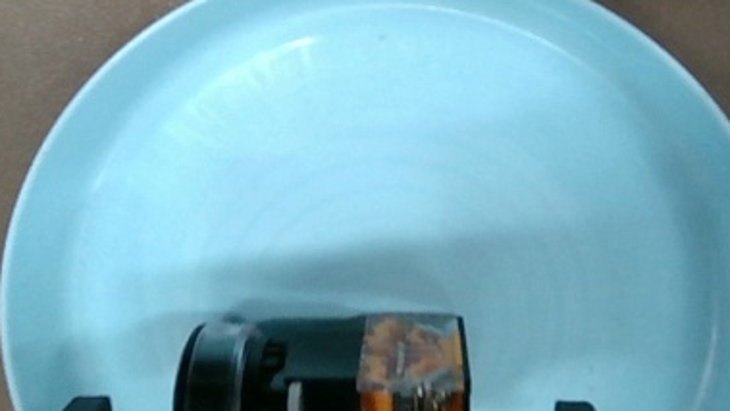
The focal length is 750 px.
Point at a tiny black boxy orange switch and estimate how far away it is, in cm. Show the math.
Location: (330, 410)
Edge pixels: (174, 405), (469, 405)
Apparent size = 469 - 174 = 295 px
Real size ≈ 6.5 cm
Depth = focal length * real size / apparent size = 750 * 6.5 / 295 = 16.5 cm
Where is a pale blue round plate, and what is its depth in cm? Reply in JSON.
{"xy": [528, 151], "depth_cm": 17.7}
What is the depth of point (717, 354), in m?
0.18
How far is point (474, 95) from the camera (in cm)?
17.3
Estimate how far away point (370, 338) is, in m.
0.18
